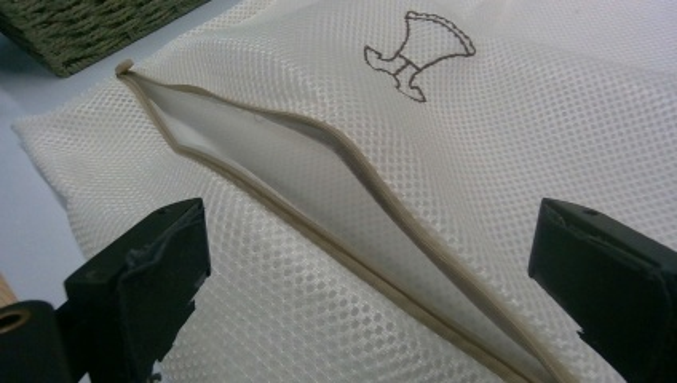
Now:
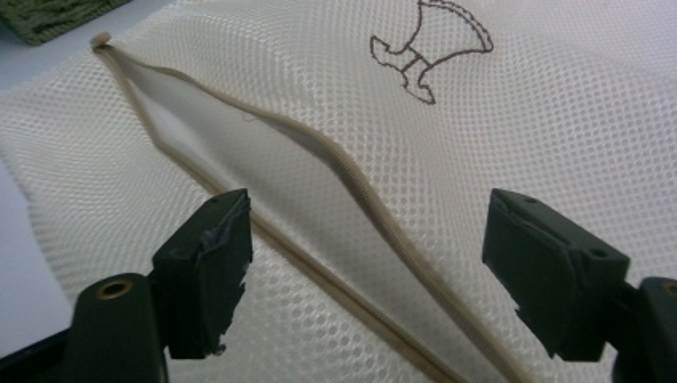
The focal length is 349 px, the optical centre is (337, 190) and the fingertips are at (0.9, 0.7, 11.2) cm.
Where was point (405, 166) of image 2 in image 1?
[400, 149]
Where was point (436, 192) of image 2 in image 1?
[430, 172]
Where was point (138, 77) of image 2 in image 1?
[158, 97]
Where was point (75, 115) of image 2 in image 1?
[104, 132]
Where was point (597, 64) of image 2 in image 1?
[579, 62]
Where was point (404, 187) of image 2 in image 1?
[400, 166]
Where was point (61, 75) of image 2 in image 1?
[90, 99]
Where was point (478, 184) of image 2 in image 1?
[472, 170]
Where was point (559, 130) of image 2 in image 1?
[549, 122]
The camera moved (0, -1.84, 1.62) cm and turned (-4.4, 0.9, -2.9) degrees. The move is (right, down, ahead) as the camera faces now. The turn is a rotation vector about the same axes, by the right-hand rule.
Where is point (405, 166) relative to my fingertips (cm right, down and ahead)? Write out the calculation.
Match in image 1: (400, 149)
Lens distortion: small
Corrected for the turn = (400, 149) rotated by (4.4, -0.9, 2.9) degrees = (398, 125)
Parallax in y = 125 - 166 = -41 px
Pixels from centre = 125 - 190 = -65 px
Depth = (focal length * move down - pixels from centre * move ahead) / parallax = (349 * (-1.84) - (-65) * 1.62) / (-41) = (-642.16 - (-105.3)) / (-41) = -536.86 / (-41) = 13.1 cm
Right of the camera = (x - centre x) * depth / focal length = (405 - 337) * 13.1 / 349 = 2.6 cm
Down from the camera = (y - centre y) * depth / focal length = (166 - 190) * 13.1 / 349 = -0.9 cm
Offset = (right, down, depth) - fingertips = (2.6, -0.9, 13.1) - (0.9, 0.7, 11.2) = (1.7, -1.6, 1.9) cm
Between the fingers? no
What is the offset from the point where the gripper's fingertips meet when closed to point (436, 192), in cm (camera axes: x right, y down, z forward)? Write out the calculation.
Match in image 1: (430, 172)
Lens distortion: small
Corrected for the turn = (430, 172) rotated by (4.4, -0.9, 2.9) degrees = (426, 150)
Parallax in y = 150 - 192 = -42 px
Pixels from centre = 150 - 190 = -40 px
Depth = (focal length * move down - pixels from centre * move ahead) / parallax = (349 * (-1.84) - (-40) * 1.62) / (-42) = (-642.16 - (-64.8)) / (-42) = -577.36 / (-42) = 13.7 cm
Right of the camera = (x - centre x) * depth / focal length = (436 - 337) * 13.7 / 349 = 3.9 cm
Down from the camera = (y - centre y) * depth / focal length = (192 - 190) * 13.7 / 349 = 0.1 cm
Offset = (right, down, depth) - fingertips = (3.9, 0.1, 13.7) - (0.9, 0.7, 11.2) = (3.0, -0.6, 2.5) cm
Between the fingers? no
